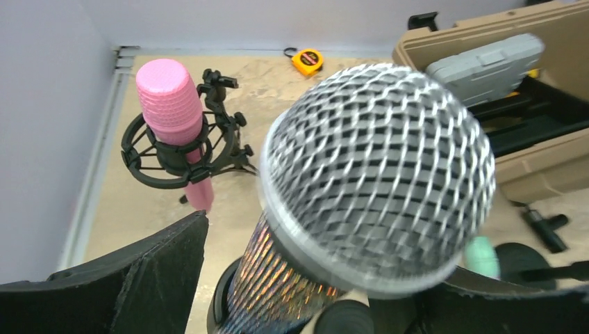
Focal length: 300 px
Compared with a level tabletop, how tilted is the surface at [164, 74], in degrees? 7
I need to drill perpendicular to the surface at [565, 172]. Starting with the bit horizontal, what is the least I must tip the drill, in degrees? 2
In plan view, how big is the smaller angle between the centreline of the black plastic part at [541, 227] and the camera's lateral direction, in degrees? 64
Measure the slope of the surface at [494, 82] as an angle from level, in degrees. 81
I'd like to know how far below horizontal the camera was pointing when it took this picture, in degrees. 66
